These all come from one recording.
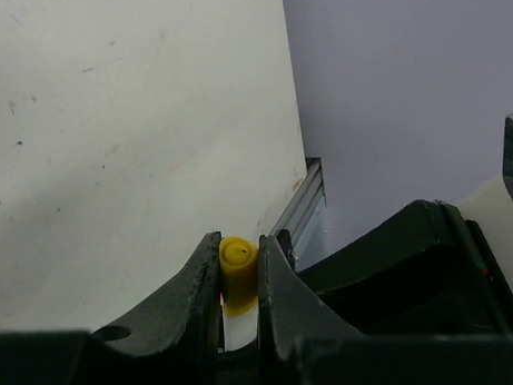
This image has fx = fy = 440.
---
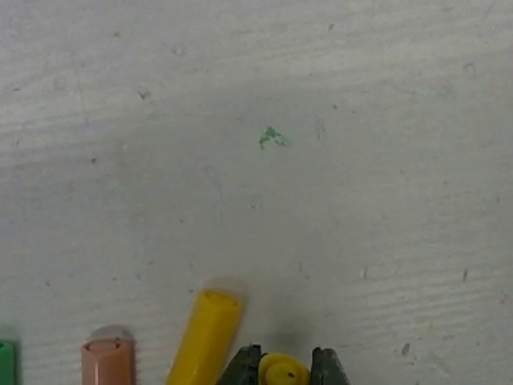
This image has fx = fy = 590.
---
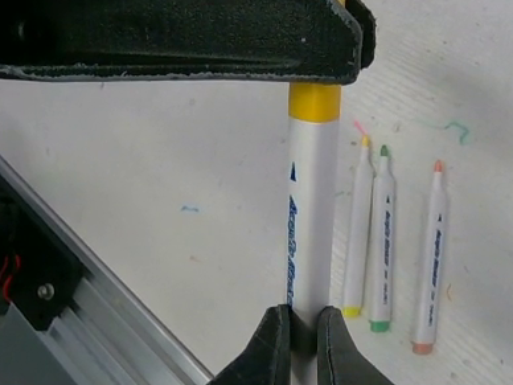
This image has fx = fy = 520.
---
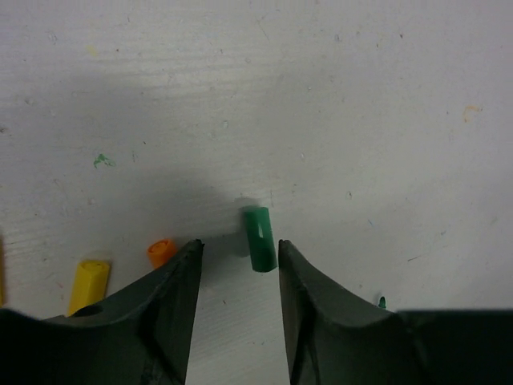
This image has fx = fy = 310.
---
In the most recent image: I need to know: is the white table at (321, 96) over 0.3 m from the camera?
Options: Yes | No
No

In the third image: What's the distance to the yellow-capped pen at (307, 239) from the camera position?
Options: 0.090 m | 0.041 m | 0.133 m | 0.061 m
0.133 m

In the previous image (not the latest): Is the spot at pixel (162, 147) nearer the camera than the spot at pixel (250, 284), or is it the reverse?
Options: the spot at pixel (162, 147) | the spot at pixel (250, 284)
the spot at pixel (250, 284)

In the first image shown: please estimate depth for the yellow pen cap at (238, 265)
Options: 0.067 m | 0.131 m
0.131 m

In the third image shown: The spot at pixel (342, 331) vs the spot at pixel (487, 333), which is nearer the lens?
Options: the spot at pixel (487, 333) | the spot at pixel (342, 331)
the spot at pixel (342, 331)

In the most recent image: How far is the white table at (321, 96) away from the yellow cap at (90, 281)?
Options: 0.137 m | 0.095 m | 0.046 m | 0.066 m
0.137 m

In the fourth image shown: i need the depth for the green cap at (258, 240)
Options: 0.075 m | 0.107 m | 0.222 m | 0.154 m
0.154 m

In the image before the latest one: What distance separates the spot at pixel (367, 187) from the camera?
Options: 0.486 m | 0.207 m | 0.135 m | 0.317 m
0.317 m

